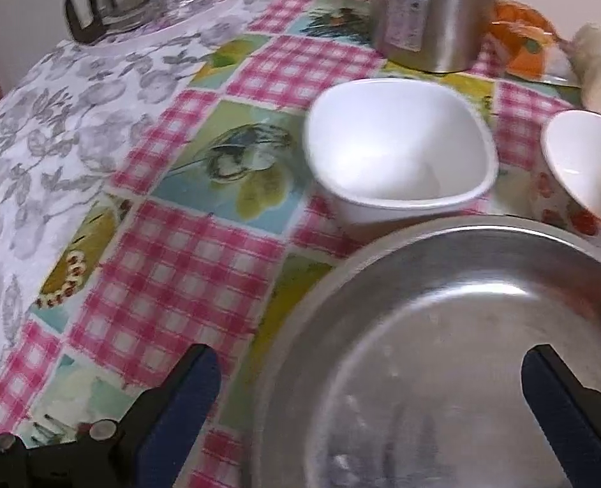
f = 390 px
camera to the steel basin at column 473, row 413 distance pls
Reply in plain English.
167 millimeters from the camera.
What's the z-distance of the surface at column 347, row 115 from the camera? Reply in plain English.
Roughly 253 millimeters from the viewpoint.
Distance from camera to the surface at column 105, row 307: does it exceed 600 millimeters? (yes/no)
No
Say the depth of the surface at column 165, row 148. Reply in plain English.
Roughly 314 millimeters from the viewpoint.
Of the surface at column 272, row 255 and the surface at column 465, row 340, which lies nearer to the camera? Reply in plain English.
The surface at column 465, row 340 is closer to the camera.
